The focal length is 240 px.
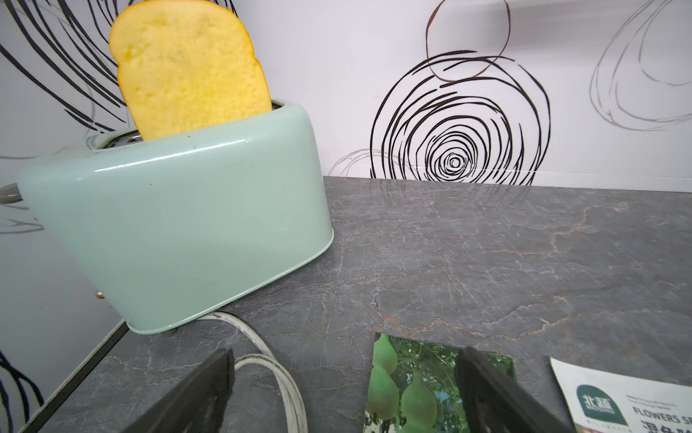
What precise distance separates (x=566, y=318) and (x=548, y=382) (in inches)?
2.92

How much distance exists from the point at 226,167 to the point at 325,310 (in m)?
0.16

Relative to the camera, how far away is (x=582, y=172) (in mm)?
437

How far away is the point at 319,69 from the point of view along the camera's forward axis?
1.436ft

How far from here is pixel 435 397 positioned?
186 mm

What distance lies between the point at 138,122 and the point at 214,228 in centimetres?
9.4

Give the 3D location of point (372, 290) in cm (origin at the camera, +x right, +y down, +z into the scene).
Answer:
(3.3, 7.5, 27.1)

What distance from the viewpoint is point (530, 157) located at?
44.4cm

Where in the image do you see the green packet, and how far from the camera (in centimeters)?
(411, 390), 19.1 centimeters

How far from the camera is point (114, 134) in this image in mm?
226

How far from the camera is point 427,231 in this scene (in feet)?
1.13

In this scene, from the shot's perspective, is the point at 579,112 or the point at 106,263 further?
the point at 579,112

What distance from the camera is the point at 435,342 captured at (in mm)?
223

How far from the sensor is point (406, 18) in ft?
1.24

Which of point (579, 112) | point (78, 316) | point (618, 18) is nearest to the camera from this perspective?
point (78, 316)

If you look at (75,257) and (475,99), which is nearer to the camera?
(75,257)

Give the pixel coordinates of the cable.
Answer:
(262,360)

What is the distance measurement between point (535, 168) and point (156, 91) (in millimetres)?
567

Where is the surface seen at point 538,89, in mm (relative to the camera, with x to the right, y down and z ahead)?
(317, -197, 392)
